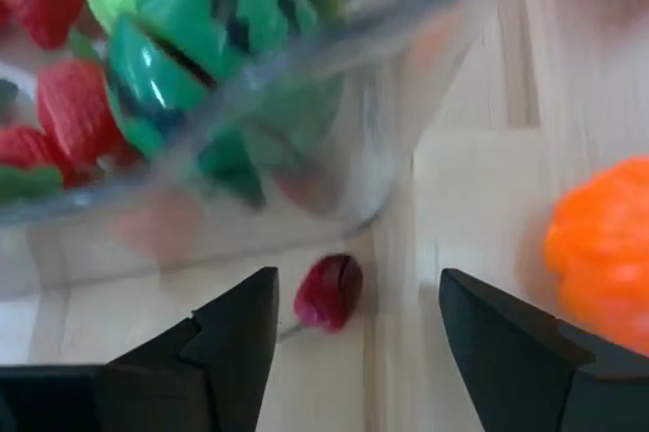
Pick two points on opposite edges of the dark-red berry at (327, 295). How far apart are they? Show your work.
Physical size ~ 2.4 cm
Endpoints: (315, 327), (344, 253)
Size in pixels = sqrt((344 - 315)**2 + (327 - 253)**2) = 79 px
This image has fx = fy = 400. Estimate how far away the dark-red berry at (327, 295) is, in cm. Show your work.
Depth = focal length * physical size / size in pixels = 400 * 2.4 / 79 = 12.2 cm
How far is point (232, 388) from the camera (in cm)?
6.8
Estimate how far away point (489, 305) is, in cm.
8.1
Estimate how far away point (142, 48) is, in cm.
8.7
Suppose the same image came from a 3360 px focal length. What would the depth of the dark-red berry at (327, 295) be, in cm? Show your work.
Depth = focal length * physical size / size in pixels = 3360 * 2.4 / 79 = 102.1 cm
